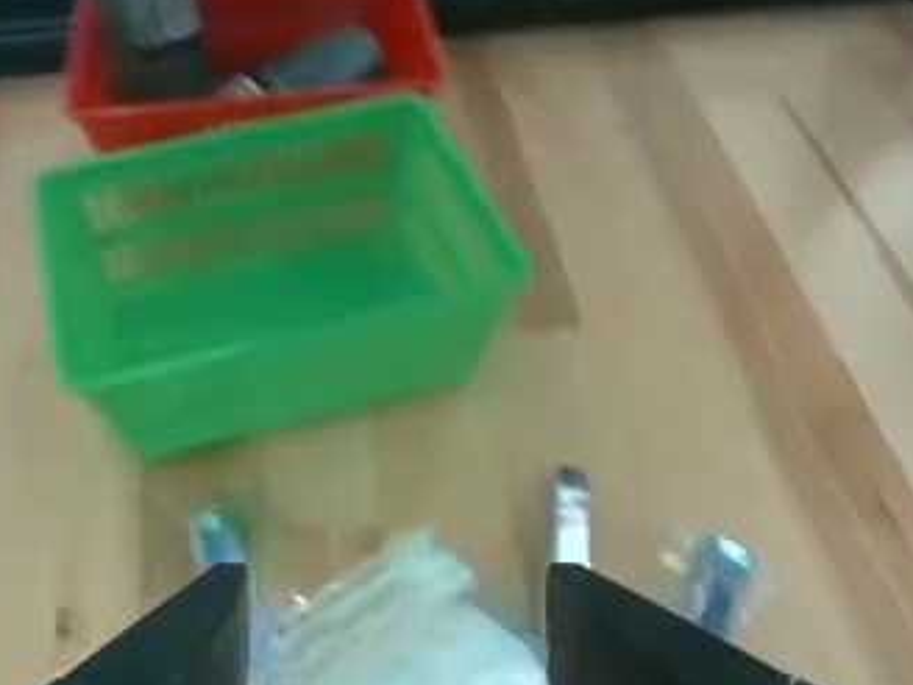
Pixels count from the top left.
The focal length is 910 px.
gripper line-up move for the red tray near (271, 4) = 0.04 metres left, 0.11 metres up
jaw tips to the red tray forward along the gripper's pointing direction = 0.36 metres
